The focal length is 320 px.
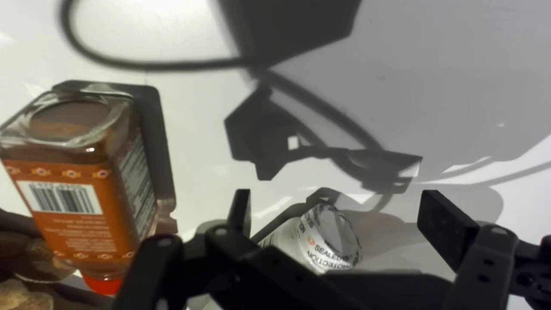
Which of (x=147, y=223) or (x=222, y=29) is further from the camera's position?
(x=147, y=223)

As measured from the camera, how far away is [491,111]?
161 mm

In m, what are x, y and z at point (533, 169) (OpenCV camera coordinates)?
(0.152, 0.007, 0.189)

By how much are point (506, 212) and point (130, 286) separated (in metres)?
0.23

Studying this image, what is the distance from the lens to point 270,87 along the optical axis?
0.487ft

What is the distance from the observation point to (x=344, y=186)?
19.3 cm

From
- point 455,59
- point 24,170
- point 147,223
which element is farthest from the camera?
point 147,223

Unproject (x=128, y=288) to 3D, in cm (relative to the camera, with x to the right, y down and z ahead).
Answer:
(-4.1, 3.6, 8.6)

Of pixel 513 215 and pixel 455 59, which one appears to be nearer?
pixel 455 59

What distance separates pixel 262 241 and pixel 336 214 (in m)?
0.06

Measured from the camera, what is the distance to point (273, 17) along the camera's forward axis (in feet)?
0.42

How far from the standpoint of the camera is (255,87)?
0.487ft

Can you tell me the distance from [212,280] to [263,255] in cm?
3.3

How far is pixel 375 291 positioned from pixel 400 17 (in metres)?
0.11

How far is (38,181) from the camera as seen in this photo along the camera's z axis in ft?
0.41

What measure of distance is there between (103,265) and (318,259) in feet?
0.36

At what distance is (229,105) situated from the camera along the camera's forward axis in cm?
15.4

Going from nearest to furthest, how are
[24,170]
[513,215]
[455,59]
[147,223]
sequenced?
[24,170] < [455,59] < [147,223] < [513,215]

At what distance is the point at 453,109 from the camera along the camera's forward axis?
16.0cm

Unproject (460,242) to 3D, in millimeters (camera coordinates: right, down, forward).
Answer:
(73, 34, 126)

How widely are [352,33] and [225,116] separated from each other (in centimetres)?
7.1

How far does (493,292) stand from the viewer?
7.9 cm

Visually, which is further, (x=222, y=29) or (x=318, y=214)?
(x=318, y=214)
